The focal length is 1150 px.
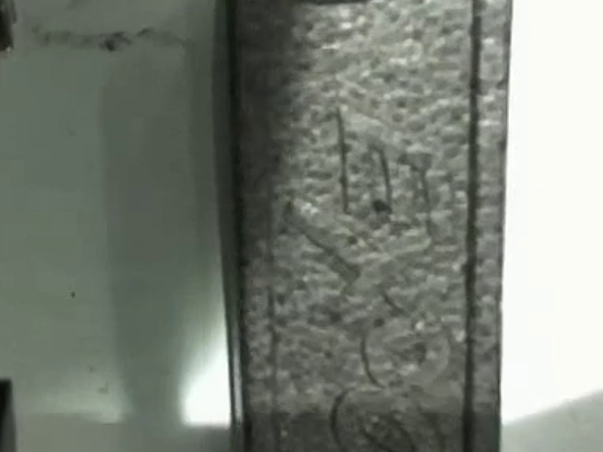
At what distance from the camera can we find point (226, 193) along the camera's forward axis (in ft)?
0.763

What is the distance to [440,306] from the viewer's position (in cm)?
23.0

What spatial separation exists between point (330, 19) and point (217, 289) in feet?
0.201

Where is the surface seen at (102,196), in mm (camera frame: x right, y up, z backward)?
(-42, 6, -242)

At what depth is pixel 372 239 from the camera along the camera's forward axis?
0.228 meters

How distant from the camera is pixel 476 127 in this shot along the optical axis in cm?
22.3

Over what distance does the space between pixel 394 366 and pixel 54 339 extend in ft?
0.240

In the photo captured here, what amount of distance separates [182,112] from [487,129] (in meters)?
0.061

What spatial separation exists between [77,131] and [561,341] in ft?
0.361

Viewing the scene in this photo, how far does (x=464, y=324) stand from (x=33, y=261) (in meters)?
0.090

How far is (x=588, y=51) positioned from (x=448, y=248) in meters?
0.050

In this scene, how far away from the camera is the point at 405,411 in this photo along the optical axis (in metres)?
0.231

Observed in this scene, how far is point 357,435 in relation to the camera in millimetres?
231

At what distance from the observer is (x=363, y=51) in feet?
0.729

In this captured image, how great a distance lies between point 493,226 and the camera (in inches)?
8.86

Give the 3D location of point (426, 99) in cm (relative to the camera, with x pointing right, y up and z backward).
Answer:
(2.3, 2.3, -22.3)

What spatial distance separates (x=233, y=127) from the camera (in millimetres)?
224

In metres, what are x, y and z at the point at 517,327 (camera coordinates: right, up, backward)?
(0.044, -0.021, -0.248)
